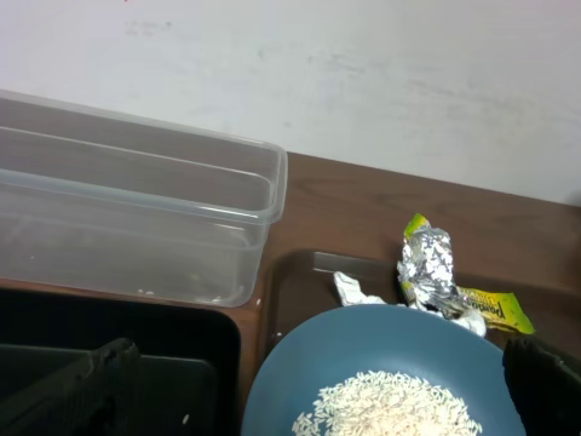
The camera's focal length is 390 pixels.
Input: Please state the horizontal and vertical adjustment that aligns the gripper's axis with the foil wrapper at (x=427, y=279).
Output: You'd move 10 centimetres right and 14 centimetres down.
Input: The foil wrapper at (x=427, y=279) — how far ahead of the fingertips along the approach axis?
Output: About 23 centimetres.
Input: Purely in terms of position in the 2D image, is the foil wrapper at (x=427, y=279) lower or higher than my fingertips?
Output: The foil wrapper at (x=427, y=279) is higher in the 2D image.
